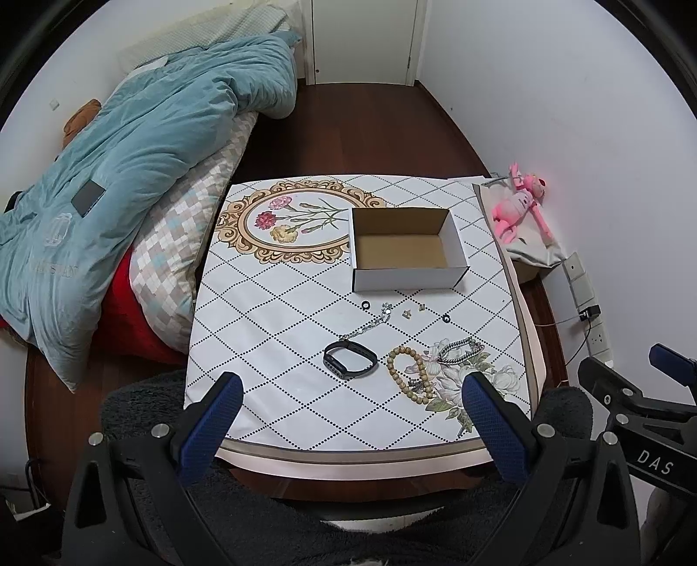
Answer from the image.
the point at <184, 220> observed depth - 46.7 cm
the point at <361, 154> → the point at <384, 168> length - 16.1 cm
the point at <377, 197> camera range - 52.8 cm
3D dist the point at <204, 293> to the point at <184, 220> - 18.4 cm
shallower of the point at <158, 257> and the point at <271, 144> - the point at <158, 257>
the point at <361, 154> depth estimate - 127.4 cm
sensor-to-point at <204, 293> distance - 42.4 cm
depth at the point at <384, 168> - 122.7 cm
